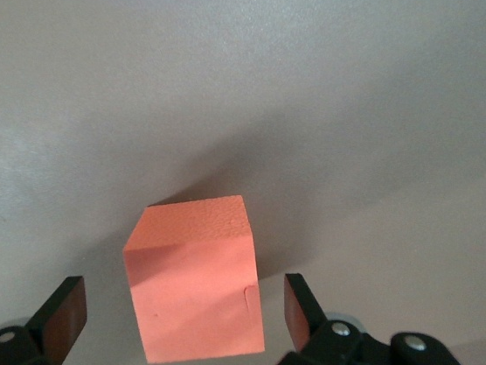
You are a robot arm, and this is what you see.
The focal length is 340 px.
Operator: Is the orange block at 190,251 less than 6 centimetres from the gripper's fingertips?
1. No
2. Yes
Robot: 2.
